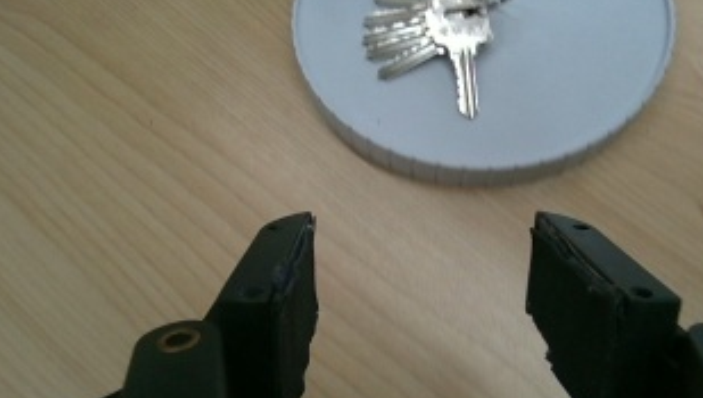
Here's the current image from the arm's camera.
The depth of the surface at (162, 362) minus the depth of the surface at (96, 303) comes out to -14 cm.
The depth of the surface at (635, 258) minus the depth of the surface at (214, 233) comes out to -3 cm.
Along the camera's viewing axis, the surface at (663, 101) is 21 cm out.
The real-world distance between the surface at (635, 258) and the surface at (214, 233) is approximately 17 cm.
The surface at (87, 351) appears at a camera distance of 20 cm.
